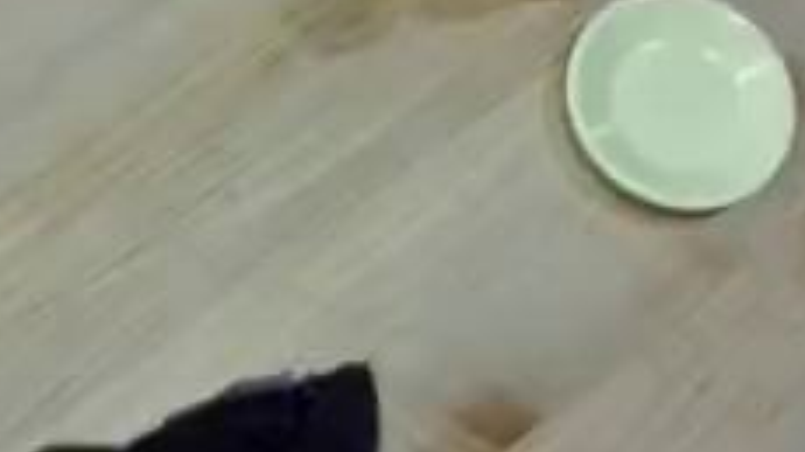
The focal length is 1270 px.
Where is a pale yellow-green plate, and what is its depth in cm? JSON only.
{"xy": [677, 78], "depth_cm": 43.4}
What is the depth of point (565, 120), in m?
0.43
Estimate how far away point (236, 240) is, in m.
0.40
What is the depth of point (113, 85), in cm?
40.6
